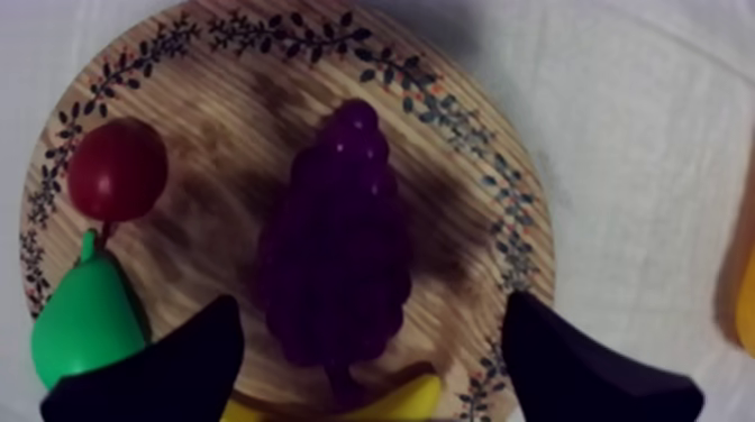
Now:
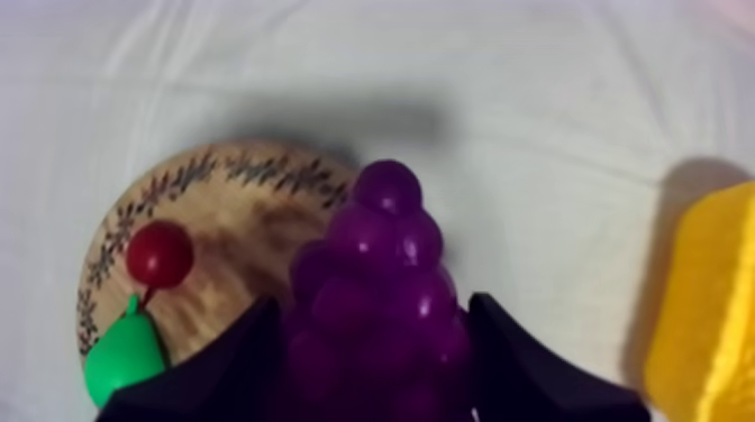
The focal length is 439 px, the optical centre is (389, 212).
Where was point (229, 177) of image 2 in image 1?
[214, 49]
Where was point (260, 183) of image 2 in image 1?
[261, 52]
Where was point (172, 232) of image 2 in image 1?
[133, 139]
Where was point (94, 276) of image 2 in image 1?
[38, 212]
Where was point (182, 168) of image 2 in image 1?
[145, 43]
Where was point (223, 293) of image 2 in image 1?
[212, 217]
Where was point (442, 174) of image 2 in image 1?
[526, 40]
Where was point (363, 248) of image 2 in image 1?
moved
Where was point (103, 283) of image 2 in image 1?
[49, 219]
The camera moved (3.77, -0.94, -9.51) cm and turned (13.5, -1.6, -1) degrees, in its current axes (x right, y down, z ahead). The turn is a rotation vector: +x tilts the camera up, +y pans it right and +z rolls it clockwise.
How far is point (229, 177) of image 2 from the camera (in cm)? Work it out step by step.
In image 1: (214, 49)
Lens distortion: too large to triangulate
Depth ≈ 29.2 cm
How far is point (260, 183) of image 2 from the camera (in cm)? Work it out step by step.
In image 1: (261, 52)
Lens distortion: too large to triangulate
Depth ≈ 29.2 cm
